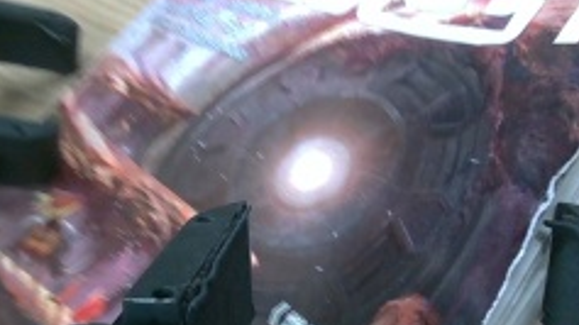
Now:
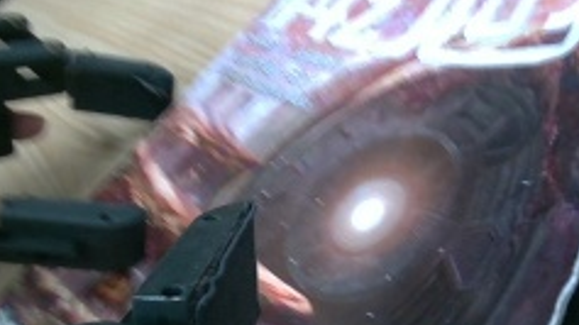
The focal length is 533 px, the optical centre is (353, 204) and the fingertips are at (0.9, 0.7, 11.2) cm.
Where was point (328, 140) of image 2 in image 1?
[266, 94]
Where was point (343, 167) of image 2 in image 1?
[283, 122]
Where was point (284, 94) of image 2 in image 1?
[219, 43]
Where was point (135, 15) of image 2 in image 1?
out of view
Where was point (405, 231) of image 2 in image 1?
[351, 191]
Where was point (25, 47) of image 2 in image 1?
out of view
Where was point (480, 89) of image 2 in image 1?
[422, 60]
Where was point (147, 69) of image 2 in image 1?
[49, 16]
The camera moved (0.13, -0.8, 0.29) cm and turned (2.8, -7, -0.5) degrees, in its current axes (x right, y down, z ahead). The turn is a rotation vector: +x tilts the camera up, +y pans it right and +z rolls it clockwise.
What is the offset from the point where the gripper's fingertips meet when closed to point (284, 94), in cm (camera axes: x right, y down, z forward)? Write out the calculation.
Match in image 1: (219, 43)
Lens distortion: small
With the camera's turn undone = (219, 43) rotated by (-2.8, 7, 0.5) degrees = (289, 73)
Shift in y = 73 - 94 = -21 px
Pixels from centre = 73 - 204 = -131 px
Depth = (focal length · move down - pixels from centre · move ahead) / shift = (533 · (-0.8) - (-131) · 0.29) / (-21) = (-426.4 - (-37.99)) / (-21) = -388.41 / (-21) = 18.5 cm
Right of the camera = (x - centre x) · depth / focal length = (284 - 353) · 18.5 / 533 = -2.4 cm
Down from the camera = (y - centre y) · depth / focal length = (94 - 204) · 18.5 / 533 = -3.8 cm
From the fingertips = (right, down, depth) - fingertips = (-2.4, -3.8, 18.5) - (0.9, 0.7, 11.2) = (-3.3, -4.5, 7.3) cm
Would closing now pinch that exact spot? no
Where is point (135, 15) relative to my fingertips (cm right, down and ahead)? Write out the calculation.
Match in image 1: out of view, so can't triangulate
Depth by eye ≈ 30.4 cm
Right of the camera = (x - centre x) · depth / focal length = (135 - 353) · 30.4 / 533 = -12.4 cm
Down from the camera = (y - centre y) · depth / focal length = (15 - 204) · 30.4 / 533 = -10.8 cm
From the fingertips = (right, down, depth) - fingertips = (-12.4, -10.8, 30.4) - (0.9, 0.7, 11.2) = (-13.3, -11.5, 19.2) cm
Would closing now pinch that exact spot? no
